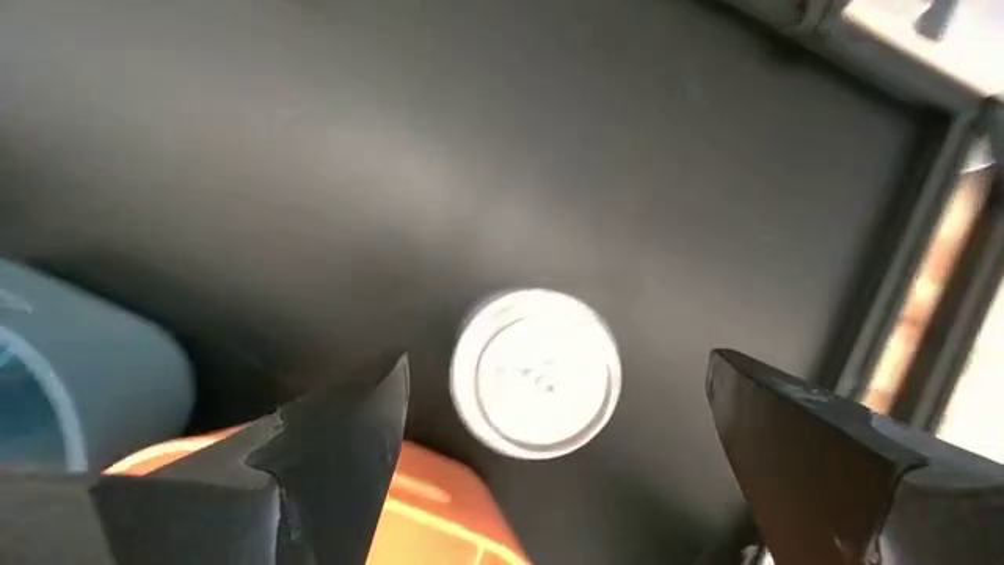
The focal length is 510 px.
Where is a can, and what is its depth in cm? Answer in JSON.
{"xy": [537, 374], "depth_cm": 18.9}
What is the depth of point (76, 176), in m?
0.29
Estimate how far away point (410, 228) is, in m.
0.31
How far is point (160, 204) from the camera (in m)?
0.29
